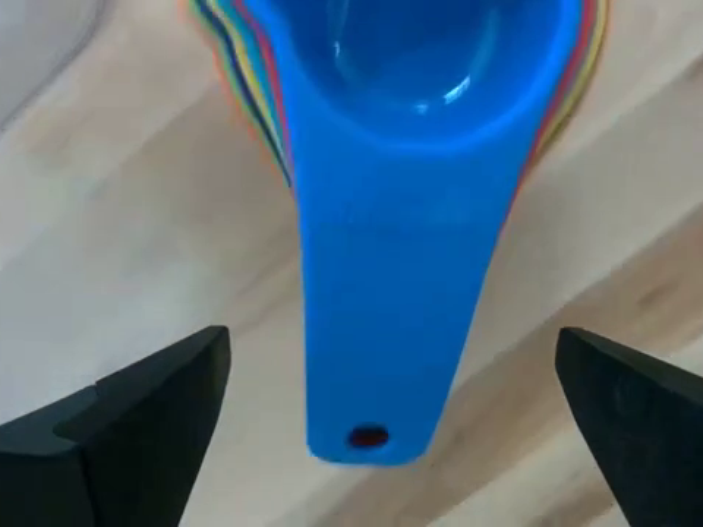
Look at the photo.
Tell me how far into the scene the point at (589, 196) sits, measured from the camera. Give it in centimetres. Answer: It's about 16.4 centimetres away.
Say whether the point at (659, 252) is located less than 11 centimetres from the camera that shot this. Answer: No.
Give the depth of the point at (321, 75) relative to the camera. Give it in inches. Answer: About 3.3 inches.
